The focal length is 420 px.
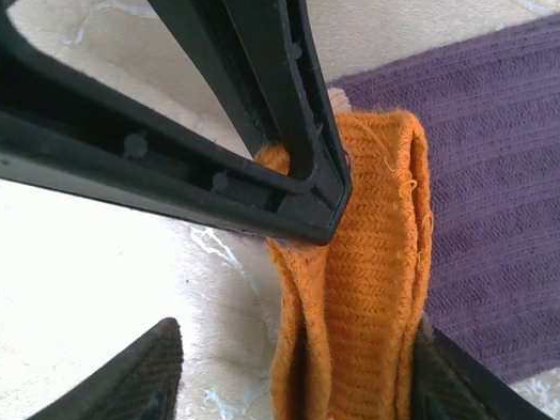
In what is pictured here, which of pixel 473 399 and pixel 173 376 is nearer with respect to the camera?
pixel 473 399

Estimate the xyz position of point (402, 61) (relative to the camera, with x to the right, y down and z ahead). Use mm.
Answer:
(36, -44, 121)

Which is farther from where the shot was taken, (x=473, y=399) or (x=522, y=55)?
(x=522, y=55)

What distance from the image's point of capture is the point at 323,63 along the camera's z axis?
0.401 ft

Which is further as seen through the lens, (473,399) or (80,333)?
(80,333)

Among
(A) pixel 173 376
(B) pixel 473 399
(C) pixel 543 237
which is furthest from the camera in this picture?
(C) pixel 543 237

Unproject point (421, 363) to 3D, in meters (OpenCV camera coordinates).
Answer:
(0.029, 0.031, 0.084)

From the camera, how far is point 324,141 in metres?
0.076

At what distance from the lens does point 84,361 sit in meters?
0.123

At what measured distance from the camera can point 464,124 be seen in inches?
4.72

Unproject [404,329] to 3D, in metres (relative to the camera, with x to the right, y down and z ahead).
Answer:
(0.026, 0.025, 0.088)

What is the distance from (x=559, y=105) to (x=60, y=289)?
0.509 feet

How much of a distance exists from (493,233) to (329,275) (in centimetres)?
5.3

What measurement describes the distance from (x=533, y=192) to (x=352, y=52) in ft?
0.218

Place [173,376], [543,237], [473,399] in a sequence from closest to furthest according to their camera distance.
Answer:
1. [473,399]
2. [173,376]
3. [543,237]

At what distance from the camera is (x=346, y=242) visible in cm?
10.0

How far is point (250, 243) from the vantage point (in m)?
0.122

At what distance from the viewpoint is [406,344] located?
8.8cm

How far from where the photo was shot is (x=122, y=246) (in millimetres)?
123

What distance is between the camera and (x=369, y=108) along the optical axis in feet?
0.397

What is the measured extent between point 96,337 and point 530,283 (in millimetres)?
126

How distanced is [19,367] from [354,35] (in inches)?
5.40

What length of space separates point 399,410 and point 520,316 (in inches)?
2.09
